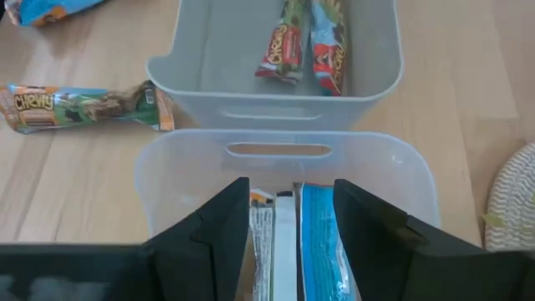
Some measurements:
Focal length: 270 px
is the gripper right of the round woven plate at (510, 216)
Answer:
no
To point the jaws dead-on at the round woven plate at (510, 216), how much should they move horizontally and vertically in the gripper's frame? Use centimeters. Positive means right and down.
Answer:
[15.4, 5.1]
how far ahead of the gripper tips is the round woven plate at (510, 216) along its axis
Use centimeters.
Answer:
6.1
